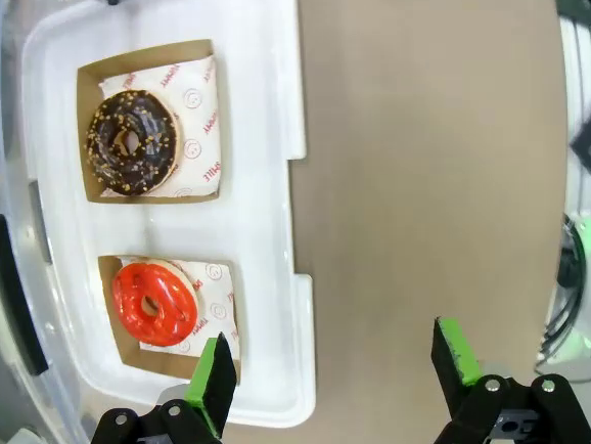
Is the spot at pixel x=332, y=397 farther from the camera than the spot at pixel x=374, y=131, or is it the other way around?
spot at pixel x=332, y=397
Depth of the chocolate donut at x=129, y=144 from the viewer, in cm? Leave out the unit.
30.3
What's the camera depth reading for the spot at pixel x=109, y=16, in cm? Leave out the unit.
29.0
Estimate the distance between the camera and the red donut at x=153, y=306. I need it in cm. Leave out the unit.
33.9
